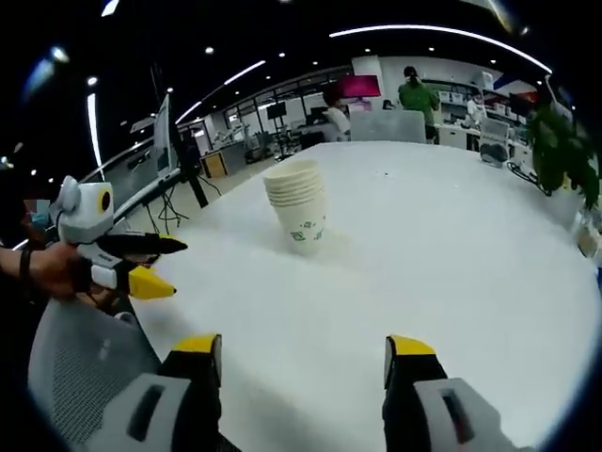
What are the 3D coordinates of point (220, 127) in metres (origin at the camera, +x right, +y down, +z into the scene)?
(-2.529, -3.489, 5.015)

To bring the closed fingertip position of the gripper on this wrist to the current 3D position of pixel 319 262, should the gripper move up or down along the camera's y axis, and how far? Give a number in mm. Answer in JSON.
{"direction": "up", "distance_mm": 25}

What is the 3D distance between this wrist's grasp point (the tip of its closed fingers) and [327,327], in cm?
6.7

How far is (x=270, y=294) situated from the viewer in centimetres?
23.7

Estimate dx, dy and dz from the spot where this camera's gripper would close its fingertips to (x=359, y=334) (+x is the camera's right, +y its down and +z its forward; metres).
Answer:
(0.044, 0.035, 0.041)

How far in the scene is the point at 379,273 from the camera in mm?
226

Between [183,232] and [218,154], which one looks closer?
[183,232]

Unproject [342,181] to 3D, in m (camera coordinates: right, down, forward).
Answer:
(0.108, -0.157, 0.503)

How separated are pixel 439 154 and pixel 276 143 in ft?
16.253

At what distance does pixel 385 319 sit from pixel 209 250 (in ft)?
1.083

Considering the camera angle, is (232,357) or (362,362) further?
(232,357)

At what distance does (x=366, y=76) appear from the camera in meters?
1.978

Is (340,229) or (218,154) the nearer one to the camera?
(340,229)

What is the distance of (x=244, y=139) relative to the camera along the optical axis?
4.429m

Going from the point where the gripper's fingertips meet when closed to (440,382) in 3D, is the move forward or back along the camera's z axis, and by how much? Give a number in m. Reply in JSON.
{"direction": "back", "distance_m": 0.082}

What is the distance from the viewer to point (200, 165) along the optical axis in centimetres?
480.6

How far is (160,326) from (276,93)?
19.451 ft

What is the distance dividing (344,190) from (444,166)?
0.395 m

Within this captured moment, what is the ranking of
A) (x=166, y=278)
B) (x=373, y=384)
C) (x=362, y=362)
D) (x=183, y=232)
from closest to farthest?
(x=373, y=384) < (x=362, y=362) < (x=166, y=278) < (x=183, y=232)

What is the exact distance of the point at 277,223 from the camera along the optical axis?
38.2 centimetres

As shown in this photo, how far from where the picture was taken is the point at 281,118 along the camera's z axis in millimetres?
4501

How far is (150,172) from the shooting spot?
4.019m

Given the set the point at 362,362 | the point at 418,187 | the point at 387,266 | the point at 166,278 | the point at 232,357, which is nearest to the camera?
the point at 362,362

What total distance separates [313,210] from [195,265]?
0.242 meters

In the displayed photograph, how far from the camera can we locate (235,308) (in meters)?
0.227

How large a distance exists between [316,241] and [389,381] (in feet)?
0.722

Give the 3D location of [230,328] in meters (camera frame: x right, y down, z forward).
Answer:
(-0.083, 0.102, 0.203)
